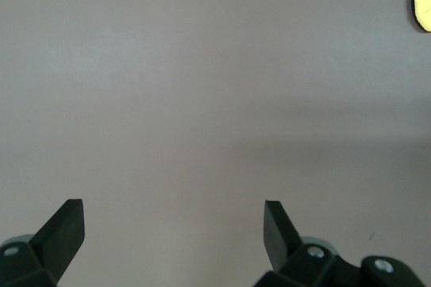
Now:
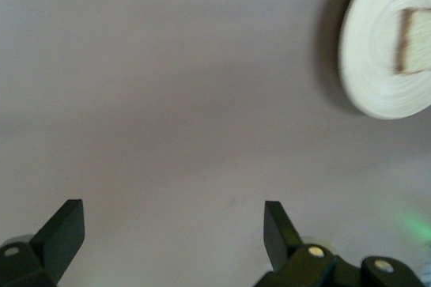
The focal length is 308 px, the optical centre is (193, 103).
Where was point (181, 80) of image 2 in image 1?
[340, 117]
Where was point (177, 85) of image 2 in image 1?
[336, 121]
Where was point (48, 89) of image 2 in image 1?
[247, 111]
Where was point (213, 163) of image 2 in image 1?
[359, 192]
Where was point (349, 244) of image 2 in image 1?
out of view
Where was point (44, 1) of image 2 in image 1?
[257, 55]
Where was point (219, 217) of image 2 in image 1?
[360, 247]
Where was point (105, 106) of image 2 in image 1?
[282, 129]
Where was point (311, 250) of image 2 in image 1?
on the gripper
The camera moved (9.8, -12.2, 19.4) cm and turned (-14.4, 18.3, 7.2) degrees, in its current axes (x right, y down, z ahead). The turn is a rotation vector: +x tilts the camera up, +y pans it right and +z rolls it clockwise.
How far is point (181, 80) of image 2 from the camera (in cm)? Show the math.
In image 1: (340, 117)
Lens distortion: small
With the camera's turn undone = (340, 117) rotated by (14.4, -18.3, -7.2) degrees = (230, 29)
Shift in y = 29 - 80 = -51 px
Pixels from centre = 29 - 103 = -74 px
Depth = (focal length * move down - pixels from centre * move ahead) / shift = (308 * (-12.2) - (-74) * 19.4) / (-51) = (-3757.6 - (-1435.6)) / (-51) = -2322 / (-51) = 45.5 cm
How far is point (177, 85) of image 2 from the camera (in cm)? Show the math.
In image 1: (336, 121)
Lens distortion: small
With the camera's turn undone = (336, 121) rotated by (14.4, -18.3, -7.2) degrees = (227, 33)
Shift in y = 33 - 85 = -52 px
Pixels from centre = 33 - 103 = -70 px
Depth = (focal length * move down - pixels from centre * move ahead) / shift = (308 * (-12.2) - (-70) * 19.4) / (-52) = (-3757.6 - (-1358)) / (-52) = -2399.6 / (-52) = 46.1 cm
